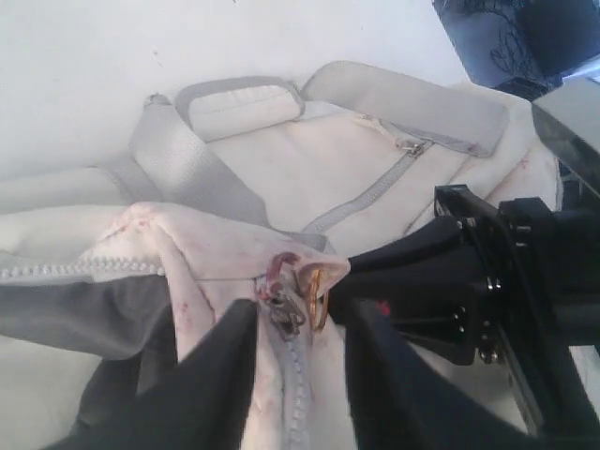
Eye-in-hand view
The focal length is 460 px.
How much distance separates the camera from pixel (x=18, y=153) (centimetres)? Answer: 23.9 centimetres
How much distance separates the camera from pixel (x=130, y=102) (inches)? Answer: 11.2 inches
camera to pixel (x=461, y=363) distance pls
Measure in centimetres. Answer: 20.0 centimetres
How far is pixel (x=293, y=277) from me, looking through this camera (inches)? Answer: 6.4 inches
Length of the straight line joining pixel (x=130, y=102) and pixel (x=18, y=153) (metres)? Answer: 0.071 metres
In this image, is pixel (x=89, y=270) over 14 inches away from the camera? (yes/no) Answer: no
